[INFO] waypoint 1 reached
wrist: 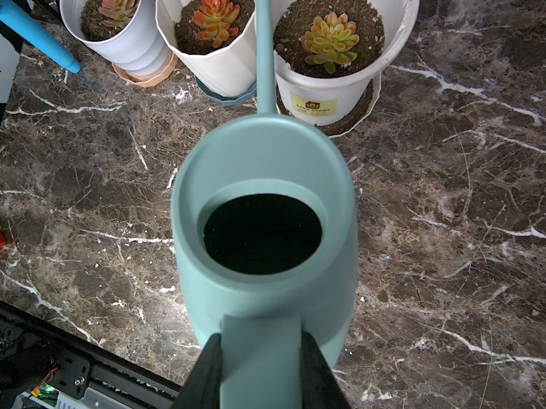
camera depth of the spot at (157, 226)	0.40 m
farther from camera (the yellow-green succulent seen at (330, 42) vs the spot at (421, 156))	the spot at (421, 156)
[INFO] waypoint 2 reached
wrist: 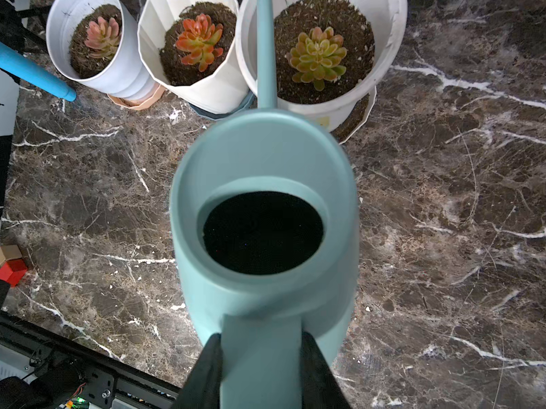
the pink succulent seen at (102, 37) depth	0.33 m
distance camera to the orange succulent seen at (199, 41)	0.30 m
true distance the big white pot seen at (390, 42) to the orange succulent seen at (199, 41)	0.23 m
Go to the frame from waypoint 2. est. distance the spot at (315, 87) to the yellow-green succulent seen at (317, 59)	0.03 m
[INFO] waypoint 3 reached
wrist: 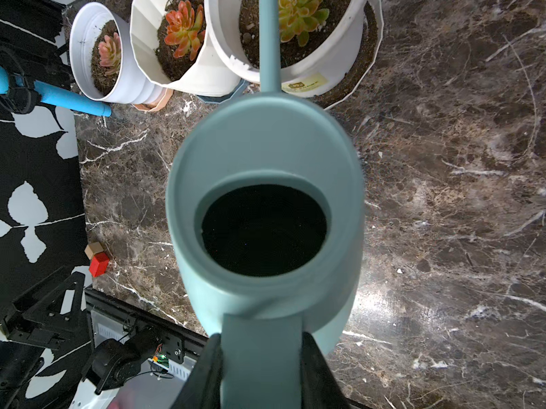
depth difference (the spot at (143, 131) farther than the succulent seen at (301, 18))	0.25 m
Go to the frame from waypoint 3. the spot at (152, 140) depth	0.49 m
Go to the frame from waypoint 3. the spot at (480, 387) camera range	0.32 m
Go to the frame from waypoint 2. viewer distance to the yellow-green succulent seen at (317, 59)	0.26 m
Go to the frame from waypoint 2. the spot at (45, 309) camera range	0.45 m
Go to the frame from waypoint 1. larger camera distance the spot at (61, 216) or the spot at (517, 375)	the spot at (61, 216)
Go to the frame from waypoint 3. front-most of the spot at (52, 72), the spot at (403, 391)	the spot at (403, 391)
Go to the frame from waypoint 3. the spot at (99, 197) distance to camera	0.59 m
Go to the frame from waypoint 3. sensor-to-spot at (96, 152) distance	0.57 m
